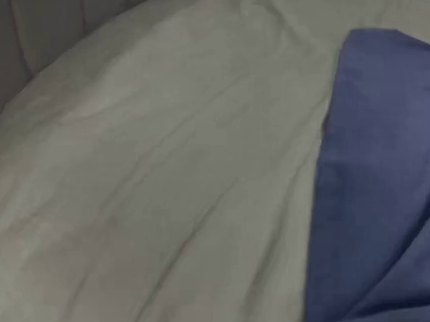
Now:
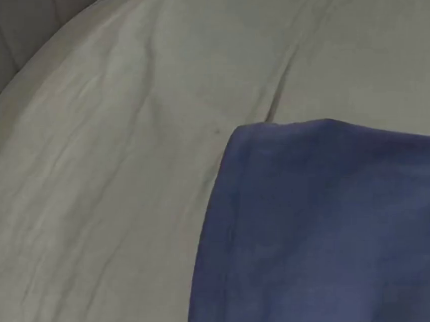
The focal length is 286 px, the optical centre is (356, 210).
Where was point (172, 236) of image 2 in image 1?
[319, 71]
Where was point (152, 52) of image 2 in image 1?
[277, 10]
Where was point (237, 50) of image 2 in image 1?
[336, 20]
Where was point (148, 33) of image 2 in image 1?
[267, 1]
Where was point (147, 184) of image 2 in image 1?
[299, 55]
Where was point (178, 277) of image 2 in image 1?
[323, 82]
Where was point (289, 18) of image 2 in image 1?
[363, 13]
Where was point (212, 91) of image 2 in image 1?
[328, 32]
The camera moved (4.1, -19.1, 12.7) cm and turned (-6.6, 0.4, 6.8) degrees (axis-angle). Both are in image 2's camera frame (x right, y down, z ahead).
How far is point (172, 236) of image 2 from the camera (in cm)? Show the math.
Match in image 1: (319, 71)
Lens distortion: too large to triangulate
Depth ≈ 13.9 cm
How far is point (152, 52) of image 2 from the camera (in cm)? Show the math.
Match in image 1: (277, 10)
Lens distortion: too large to triangulate
Depth ≈ 22.3 cm
